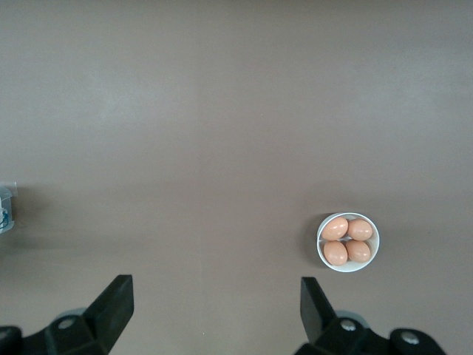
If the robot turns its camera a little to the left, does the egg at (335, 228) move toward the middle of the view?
no
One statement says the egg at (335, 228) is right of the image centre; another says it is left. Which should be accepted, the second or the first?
the first
